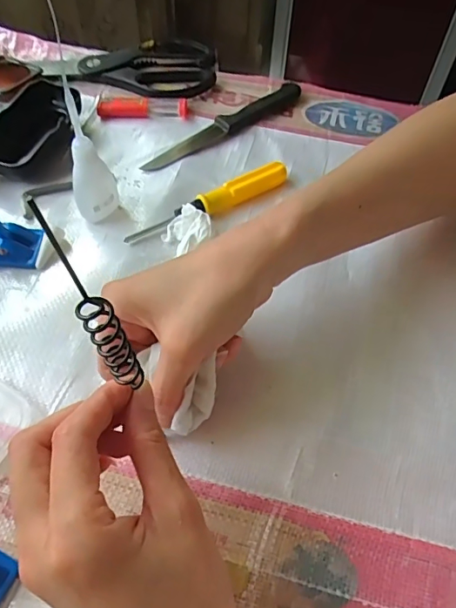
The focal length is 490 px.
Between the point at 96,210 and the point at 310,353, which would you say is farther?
the point at 96,210

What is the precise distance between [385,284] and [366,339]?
54 millimetres

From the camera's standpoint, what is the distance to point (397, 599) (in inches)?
9.36

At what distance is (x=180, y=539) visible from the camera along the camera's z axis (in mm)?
190

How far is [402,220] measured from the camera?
1.075ft

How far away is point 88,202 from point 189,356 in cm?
18.6

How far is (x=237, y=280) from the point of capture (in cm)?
25.1

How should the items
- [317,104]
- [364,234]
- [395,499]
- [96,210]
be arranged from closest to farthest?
[395,499] → [364,234] → [96,210] → [317,104]

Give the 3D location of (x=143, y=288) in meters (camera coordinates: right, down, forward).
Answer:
(-0.046, -0.008, 0.262)

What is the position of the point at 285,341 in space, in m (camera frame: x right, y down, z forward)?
(0.038, 0.026, 0.328)

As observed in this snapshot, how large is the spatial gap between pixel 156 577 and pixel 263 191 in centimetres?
30.8

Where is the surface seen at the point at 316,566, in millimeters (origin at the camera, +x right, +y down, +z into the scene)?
(46, 137, 246)

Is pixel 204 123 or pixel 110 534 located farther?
pixel 204 123

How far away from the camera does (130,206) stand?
0.402 meters

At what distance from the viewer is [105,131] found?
1.486 ft

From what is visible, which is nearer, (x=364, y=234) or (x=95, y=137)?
(x=364, y=234)

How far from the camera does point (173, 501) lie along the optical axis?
7.81 inches

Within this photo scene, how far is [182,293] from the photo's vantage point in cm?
25.3

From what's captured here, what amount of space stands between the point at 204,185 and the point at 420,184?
0.586 ft

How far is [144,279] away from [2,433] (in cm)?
12.9

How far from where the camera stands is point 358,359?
12.74 inches

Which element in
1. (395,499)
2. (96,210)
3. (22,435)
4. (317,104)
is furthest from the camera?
(317,104)

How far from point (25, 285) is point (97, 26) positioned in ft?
3.766
